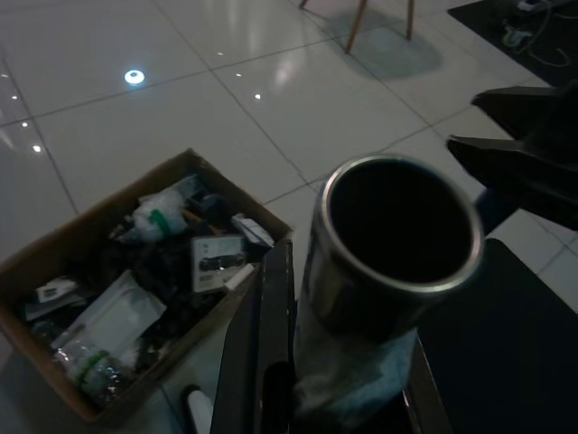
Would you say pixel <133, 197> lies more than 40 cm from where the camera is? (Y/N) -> Y.
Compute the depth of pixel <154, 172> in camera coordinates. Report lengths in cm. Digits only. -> 73.1
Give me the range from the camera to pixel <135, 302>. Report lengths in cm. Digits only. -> 65.3
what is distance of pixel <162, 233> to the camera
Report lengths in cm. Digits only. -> 66.4
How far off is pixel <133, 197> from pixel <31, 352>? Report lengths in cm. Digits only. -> 31.1
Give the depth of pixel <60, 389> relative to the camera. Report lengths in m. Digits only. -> 0.532
